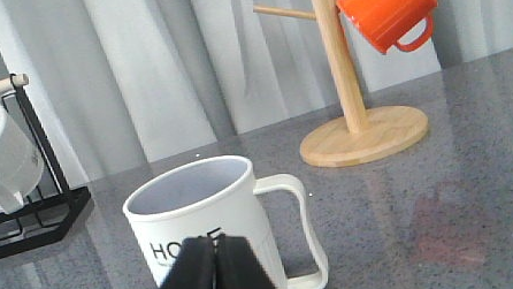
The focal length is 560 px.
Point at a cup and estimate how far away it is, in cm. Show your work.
Pixel: (217, 206)
Endpoints: (125, 213), (312, 231)
Span in pixels = √((312 - 125)² + (231 - 213)²) = 188 px
True span ≈ 10.9 cm
Depth = focal length × true span / span in pixels = 560 × 10.9 / 188 = 32.5 cm
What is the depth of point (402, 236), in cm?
39.3
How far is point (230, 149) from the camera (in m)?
0.720
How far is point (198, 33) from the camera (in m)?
0.765
